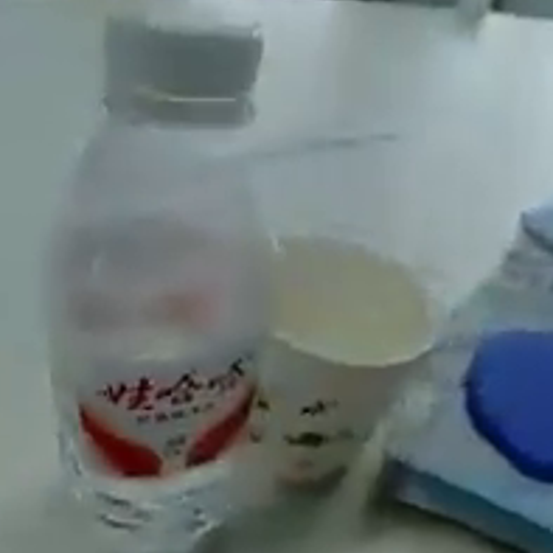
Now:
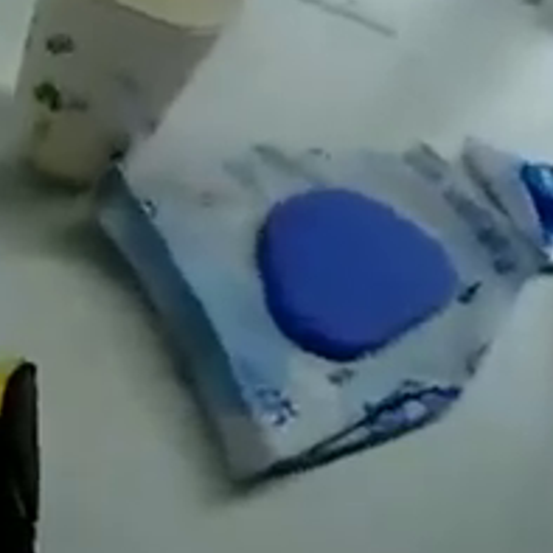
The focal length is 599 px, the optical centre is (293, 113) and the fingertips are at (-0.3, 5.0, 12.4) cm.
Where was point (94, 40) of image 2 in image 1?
[344, 394]
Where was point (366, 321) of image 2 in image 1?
out of view
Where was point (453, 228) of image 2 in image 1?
out of view
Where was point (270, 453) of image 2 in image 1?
out of view
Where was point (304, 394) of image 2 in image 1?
out of view
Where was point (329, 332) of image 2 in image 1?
out of view
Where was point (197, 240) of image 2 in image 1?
[451, 458]
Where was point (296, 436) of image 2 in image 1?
out of view
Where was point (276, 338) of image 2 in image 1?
[541, 488]
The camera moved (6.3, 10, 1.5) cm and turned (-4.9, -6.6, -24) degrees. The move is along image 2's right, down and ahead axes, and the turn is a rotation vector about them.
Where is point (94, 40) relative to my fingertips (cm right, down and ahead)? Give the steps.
In image 1: (344, 394)
Lens distortion: too large to triangulate
Depth ≈ 16.5 cm
Right of the camera ≈ -5.8 cm
Down from the camera ≈ -2.1 cm
From the fingertips = (right, down, depth) - fingertips = (-5.8, -2.1, 16.5) - (-0.3, 5.0, 12.4) = (-5.5, -7.1, 4.1) cm
Would the fingertips close on that exact spot? no
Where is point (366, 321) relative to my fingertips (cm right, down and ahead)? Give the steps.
In image 1: out of view, so can't triangulate
Depth ≈ 21.4 cm
Right of the camera ≈ 2.7 cm
Down from the camera ≈ 7.8 cm
From the fingertips = (right, down, depth) - fingertips = (2.7, 7.8, 21.4) - (-0.3, 5.0, 12.4) = (3.0, 2.8, 9.0) cm
Would the fingertips close on that exact spot? no
